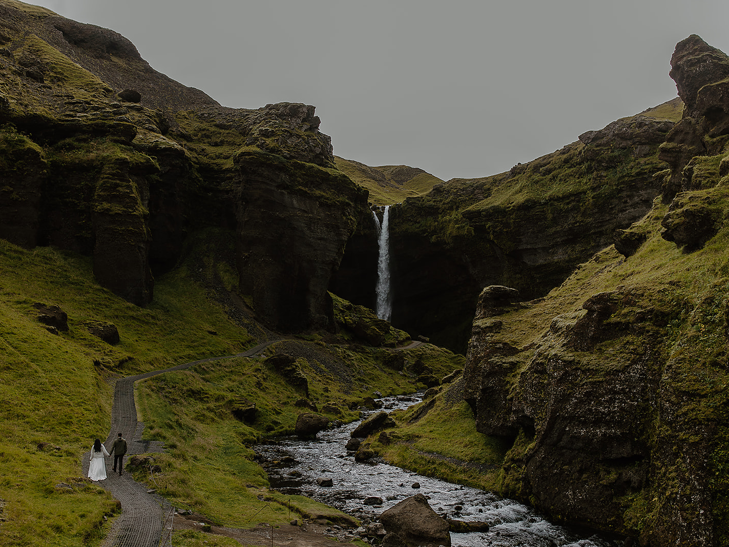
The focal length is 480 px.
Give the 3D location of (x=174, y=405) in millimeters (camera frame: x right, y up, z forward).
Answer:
(-16536, -11512, 40988)

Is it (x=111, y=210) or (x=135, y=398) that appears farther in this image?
(x=111, y=210)

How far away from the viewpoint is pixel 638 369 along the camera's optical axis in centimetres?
2205

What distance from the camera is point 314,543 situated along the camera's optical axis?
19.9 metres

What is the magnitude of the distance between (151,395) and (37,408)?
459 inches

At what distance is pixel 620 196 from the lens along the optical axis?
7525 cm

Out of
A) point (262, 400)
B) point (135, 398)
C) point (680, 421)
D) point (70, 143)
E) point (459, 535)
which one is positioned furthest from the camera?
point (70, 143)

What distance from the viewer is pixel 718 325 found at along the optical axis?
763 inches

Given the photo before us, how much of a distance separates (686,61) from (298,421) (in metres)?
48.7

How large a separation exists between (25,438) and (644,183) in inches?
3144

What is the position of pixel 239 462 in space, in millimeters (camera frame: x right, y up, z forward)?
(-8789, -13245, 33154)

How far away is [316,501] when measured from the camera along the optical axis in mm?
26755

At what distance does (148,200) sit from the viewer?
233 ft

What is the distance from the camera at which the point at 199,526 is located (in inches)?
731

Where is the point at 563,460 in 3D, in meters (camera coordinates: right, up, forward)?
(9.59, -9.03, 23.52)

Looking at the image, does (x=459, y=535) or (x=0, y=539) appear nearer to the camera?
(x=0, y=539)

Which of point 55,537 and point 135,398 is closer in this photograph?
point 55,537

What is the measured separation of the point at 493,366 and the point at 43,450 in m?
26.8

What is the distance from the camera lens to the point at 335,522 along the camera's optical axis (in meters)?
23.4

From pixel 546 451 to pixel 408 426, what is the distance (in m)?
17.3

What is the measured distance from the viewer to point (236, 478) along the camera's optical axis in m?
29.2

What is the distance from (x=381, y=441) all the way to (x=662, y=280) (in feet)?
75.6

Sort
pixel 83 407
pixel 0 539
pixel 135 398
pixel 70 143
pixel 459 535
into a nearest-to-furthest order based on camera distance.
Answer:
pixel 0 539 < pixel 459 535 < pixel 83 407 < pixel 135 398 < pixel 70 143
